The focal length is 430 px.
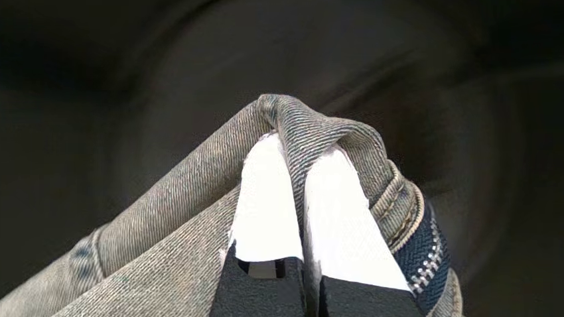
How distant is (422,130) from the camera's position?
2.386 ft

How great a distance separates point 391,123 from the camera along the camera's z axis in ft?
2.418

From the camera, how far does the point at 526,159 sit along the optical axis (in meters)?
0.653

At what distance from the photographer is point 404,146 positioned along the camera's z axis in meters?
0.744

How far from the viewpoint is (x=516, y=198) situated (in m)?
0.673

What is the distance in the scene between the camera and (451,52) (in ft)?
2.187

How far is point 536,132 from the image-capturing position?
63.0cm

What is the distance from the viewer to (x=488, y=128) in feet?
2.252
